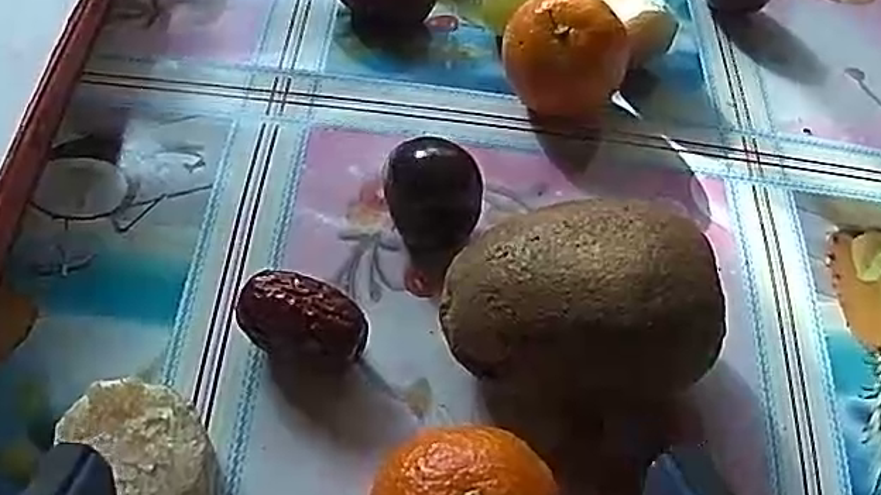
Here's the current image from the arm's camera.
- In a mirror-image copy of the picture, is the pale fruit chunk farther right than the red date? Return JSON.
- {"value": "yes"}
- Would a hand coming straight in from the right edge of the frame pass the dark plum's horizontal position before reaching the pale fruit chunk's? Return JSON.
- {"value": "yes"}
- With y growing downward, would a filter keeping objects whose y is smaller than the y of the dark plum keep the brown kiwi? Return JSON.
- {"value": "no"}
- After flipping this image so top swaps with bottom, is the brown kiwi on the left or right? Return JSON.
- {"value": "right"}
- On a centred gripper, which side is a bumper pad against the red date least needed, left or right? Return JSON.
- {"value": "right"}
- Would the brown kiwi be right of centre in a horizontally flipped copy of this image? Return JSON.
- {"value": "no"}
